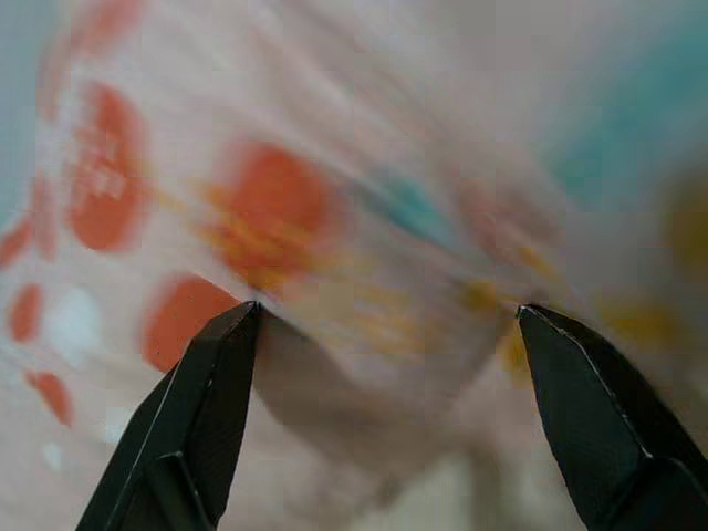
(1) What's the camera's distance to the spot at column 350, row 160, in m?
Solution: 0.093 m
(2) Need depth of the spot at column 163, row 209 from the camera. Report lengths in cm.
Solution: 10.8 cm
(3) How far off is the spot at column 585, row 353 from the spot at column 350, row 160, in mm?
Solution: 59 mm
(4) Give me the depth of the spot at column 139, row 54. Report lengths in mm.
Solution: 104 mm
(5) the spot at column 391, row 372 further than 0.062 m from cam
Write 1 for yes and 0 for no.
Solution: 1
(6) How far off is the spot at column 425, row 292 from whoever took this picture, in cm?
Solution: 10.0 cm
